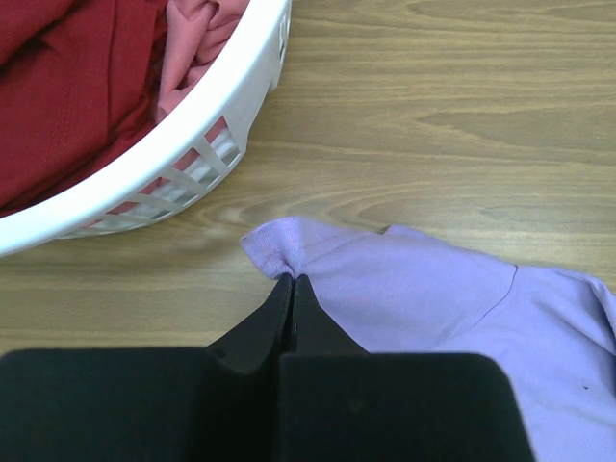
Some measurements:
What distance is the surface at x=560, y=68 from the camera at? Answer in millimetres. Approximately 301 millimeters.
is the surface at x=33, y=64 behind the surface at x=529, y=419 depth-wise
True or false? false
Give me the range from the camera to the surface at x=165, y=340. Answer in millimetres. It's 287 millimeters away.
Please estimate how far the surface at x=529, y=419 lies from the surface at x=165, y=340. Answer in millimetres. Close to 284 millimeters.
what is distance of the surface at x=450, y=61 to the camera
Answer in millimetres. Close to 301 millimeters.
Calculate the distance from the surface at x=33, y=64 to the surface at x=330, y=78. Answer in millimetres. Close to 196 millimeters.
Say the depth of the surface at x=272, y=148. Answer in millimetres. I'd estimate 296 millimeters.
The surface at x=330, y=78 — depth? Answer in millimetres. It's roughly 300 millimeters from the lens.
